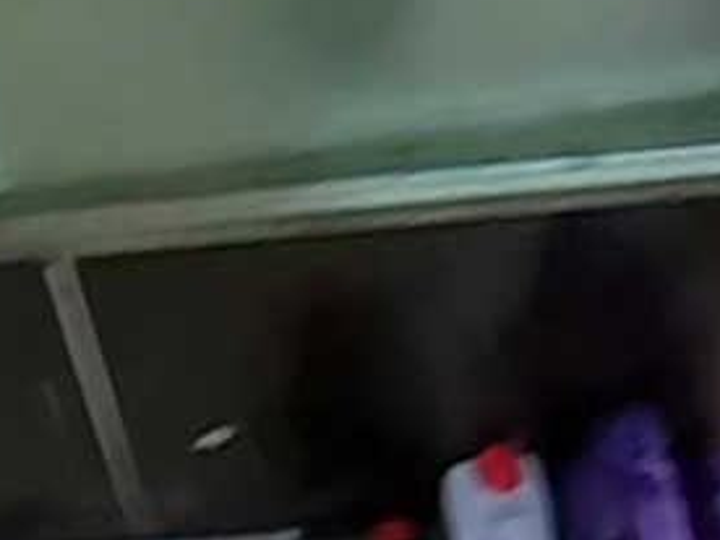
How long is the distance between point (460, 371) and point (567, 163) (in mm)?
365

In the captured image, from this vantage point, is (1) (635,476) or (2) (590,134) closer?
(2) (590,134)

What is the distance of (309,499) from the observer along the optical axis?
1.371 m

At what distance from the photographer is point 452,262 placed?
1.279m

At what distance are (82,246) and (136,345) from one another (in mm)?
389

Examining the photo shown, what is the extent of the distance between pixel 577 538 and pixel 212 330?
0.373 m

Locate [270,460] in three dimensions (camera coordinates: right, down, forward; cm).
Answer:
(-8.4, 17.7, 135.6)

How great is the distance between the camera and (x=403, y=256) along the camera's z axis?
1.282 metres

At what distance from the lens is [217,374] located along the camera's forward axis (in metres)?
1.347

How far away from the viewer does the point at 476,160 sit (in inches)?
38.36

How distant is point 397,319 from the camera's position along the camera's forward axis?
1305 mm

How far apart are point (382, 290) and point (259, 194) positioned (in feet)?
1.144

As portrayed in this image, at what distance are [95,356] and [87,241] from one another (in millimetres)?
142

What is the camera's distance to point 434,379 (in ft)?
4.287

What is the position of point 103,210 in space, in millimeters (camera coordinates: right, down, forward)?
(-168, -39, 947)

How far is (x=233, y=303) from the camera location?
1325 mm

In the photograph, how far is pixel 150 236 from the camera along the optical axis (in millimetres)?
961

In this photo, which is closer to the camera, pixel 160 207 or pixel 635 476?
pixel 160 207

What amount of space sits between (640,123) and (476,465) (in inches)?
17.15

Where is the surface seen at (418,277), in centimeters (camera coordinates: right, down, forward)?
(5.1, 0.7, 128.7)
